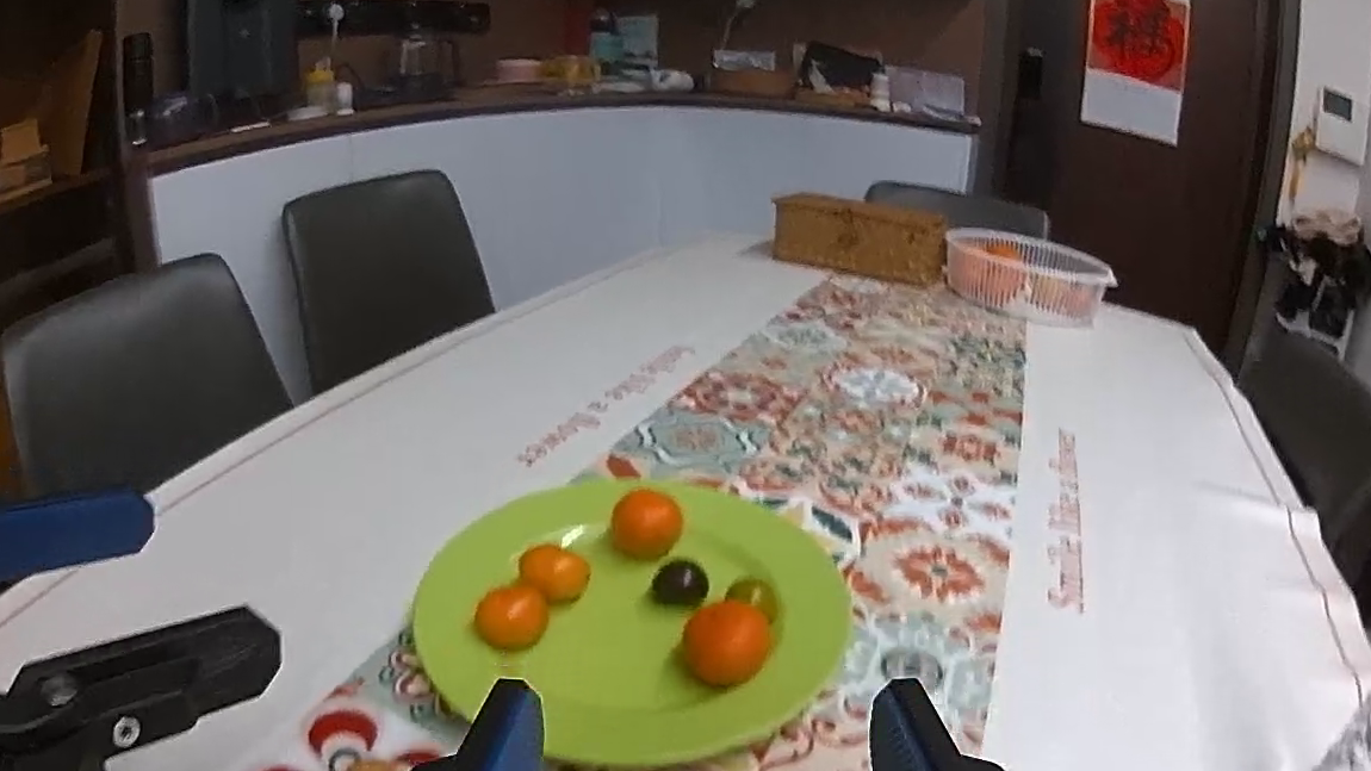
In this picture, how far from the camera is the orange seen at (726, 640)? 0.319 m
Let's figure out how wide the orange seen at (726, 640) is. 0.040 m
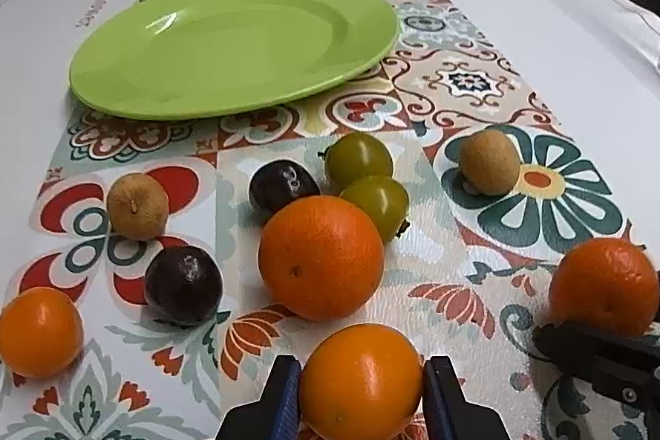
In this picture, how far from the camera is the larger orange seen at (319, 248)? 0.134 m
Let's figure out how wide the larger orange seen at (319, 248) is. 0.039 m
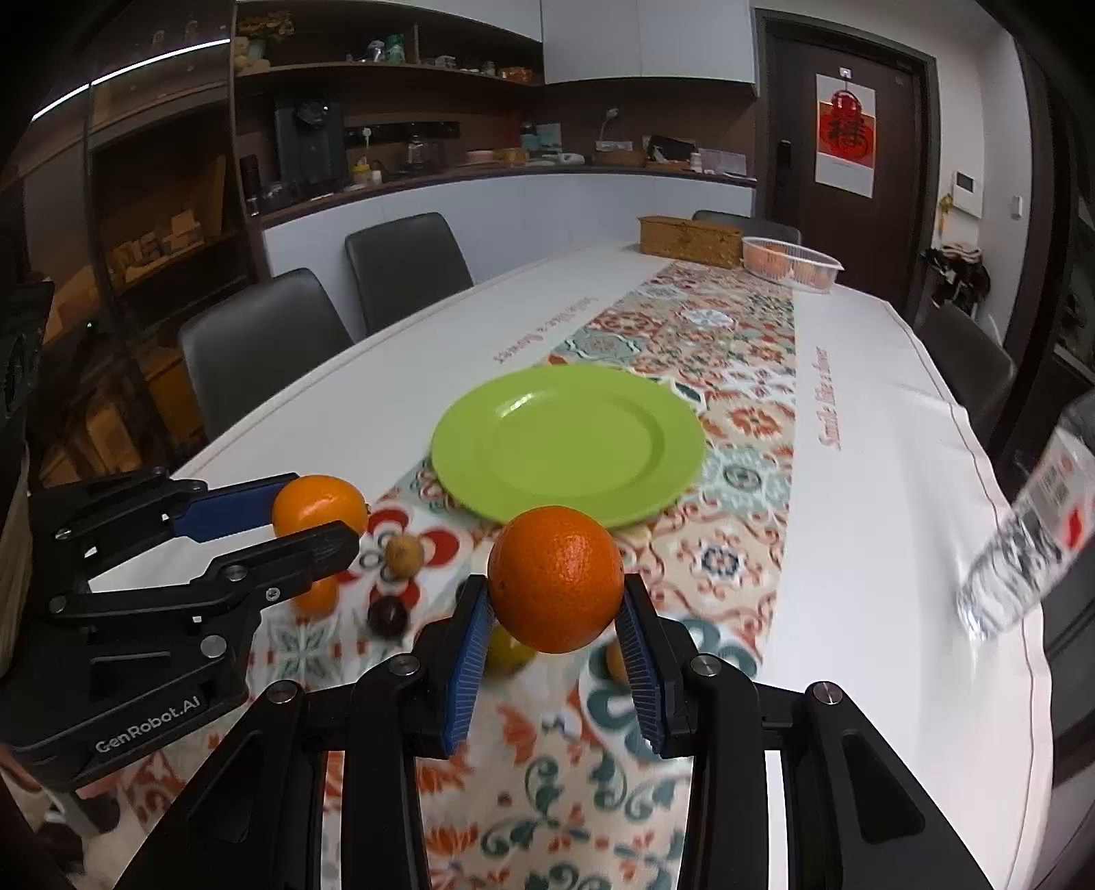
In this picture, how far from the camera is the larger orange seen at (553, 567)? 0.101 m
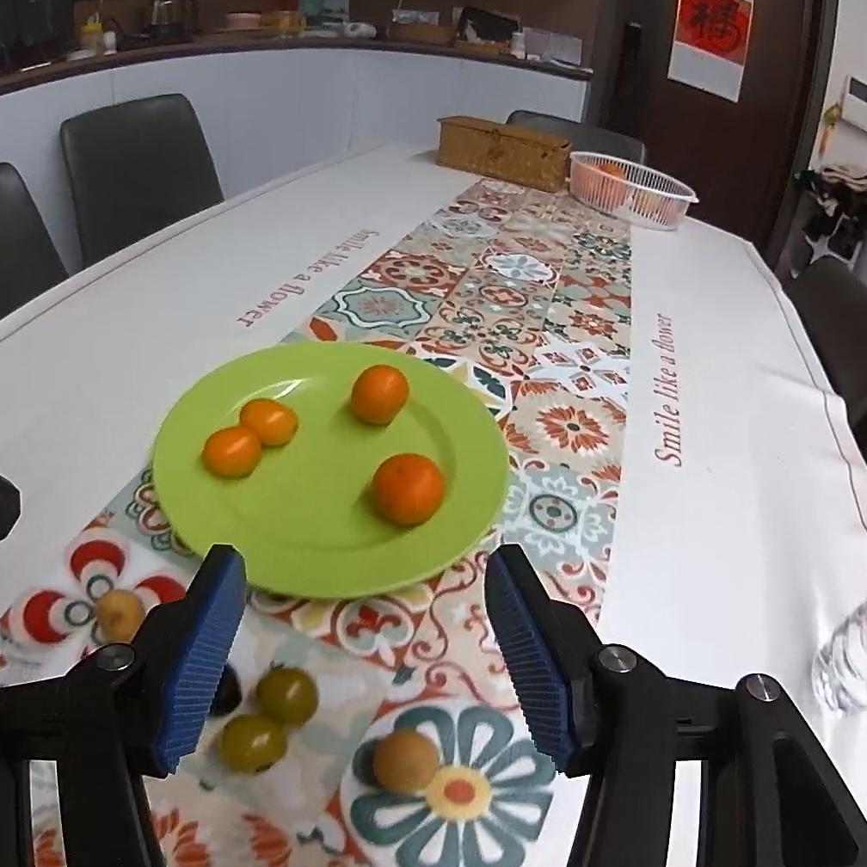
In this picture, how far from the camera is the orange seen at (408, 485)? 0.281 m
